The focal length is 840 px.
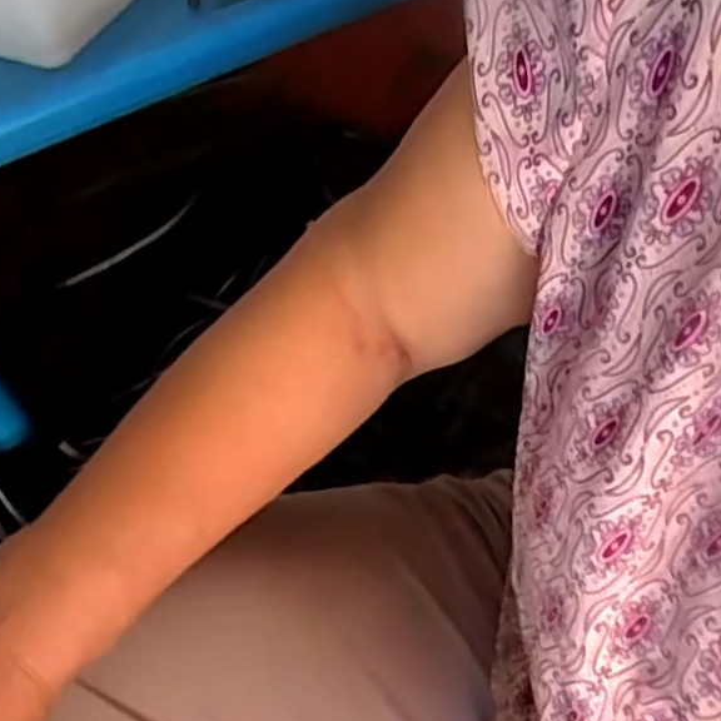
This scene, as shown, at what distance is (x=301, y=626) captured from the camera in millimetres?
426

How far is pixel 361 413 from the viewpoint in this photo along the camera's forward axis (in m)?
0.40

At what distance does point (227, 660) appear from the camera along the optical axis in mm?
414

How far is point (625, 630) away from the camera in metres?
0.27

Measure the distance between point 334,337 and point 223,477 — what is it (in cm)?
7.7

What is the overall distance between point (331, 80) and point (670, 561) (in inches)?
39.18

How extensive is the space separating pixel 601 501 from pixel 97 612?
205mm

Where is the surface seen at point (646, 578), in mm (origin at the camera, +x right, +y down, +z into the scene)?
(85, 65, 256)

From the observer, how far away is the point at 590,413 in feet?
0.82

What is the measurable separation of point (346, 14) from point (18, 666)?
20.66 inches

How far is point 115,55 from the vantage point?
59.3 centimetres

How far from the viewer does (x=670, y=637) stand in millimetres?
255

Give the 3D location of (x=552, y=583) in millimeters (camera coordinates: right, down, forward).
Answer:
(62, 71, 277)

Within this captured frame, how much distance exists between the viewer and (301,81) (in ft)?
3.62

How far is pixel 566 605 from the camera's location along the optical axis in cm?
26.9

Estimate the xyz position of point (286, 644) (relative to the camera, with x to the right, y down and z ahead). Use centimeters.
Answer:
(-3.6, 13.8, 42.4)
